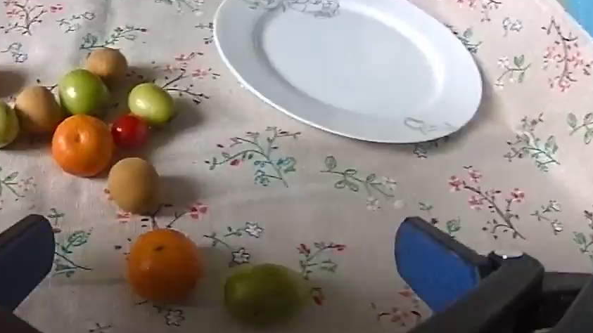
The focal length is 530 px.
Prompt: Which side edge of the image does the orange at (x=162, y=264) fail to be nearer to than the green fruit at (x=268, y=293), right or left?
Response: Right

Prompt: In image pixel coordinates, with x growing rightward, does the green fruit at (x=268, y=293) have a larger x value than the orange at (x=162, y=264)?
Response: Yes

